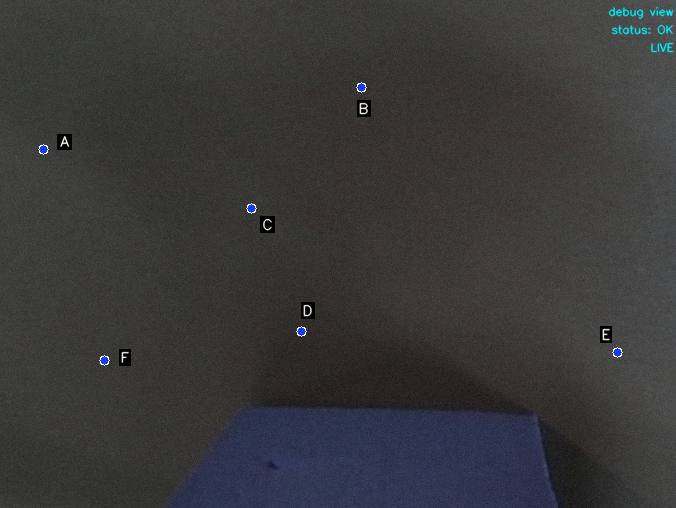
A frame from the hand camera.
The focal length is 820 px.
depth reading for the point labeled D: 16.1 cm.
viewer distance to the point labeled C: 15.9 cm.
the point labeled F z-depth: 17.0 cm.
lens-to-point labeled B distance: 15.0 cm.
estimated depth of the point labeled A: 16.5 cm.
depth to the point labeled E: 14.9 cm.
